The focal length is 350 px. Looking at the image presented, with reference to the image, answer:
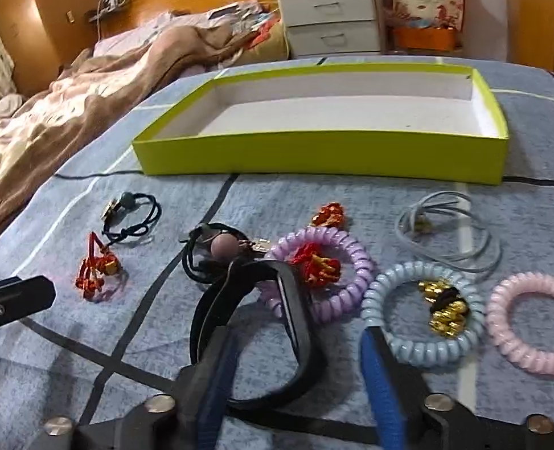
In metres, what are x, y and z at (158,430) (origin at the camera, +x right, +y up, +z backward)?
(-0.027, -0.045, -0.065)

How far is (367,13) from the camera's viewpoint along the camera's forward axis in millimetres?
1134

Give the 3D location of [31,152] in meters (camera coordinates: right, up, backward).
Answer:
(-0.546, 0.170, -0.627)

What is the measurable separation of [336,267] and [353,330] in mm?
29

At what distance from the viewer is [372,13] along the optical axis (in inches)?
44.44

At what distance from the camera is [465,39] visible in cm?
139.1

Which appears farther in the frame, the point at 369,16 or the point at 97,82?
the point at 97,82

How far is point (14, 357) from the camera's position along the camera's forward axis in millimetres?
158

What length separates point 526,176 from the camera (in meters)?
0.184

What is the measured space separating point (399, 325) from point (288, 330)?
4.9 cm

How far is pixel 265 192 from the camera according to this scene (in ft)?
0.726

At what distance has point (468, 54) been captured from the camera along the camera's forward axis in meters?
1.436

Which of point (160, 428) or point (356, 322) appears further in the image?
point (356, 322)

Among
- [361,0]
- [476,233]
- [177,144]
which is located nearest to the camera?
[476,233]

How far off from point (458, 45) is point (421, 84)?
1430 mm

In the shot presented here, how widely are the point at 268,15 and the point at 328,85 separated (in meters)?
1.399

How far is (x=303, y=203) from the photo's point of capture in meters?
0.209
